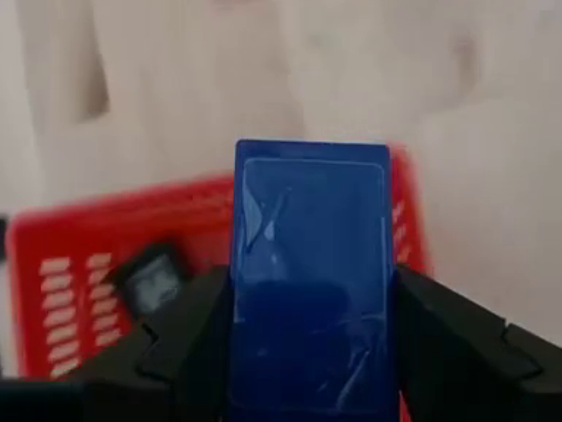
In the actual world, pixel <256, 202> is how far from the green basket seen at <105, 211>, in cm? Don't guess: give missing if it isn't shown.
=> missing
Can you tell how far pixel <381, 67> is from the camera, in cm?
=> 21.5
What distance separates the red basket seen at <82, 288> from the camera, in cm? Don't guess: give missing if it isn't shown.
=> 20.8
